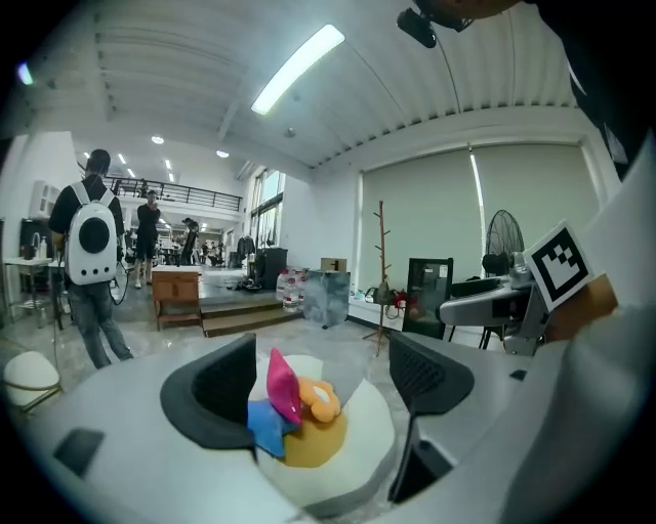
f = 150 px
Question: Checking: how far is the surface at (374, 252) from the surface at (320, 202), in m?
Answer: approximately 1.57 m

Question: what is distance of the surface at (287, 183) to the camera
In m, please.
Answer: approximately 4.17 m

Question: How far does the camera sit from the surface at (287, 234), in m?
Answer: approximately 3.99 m

Question: Estimate the camera's range to the surface at (438, 252). In m, please.
Answer: approximately 1.73 m

Question: In this picture, how far from the camera is the surface at (374, 252), in m?
Answer: approximately 2.41 m

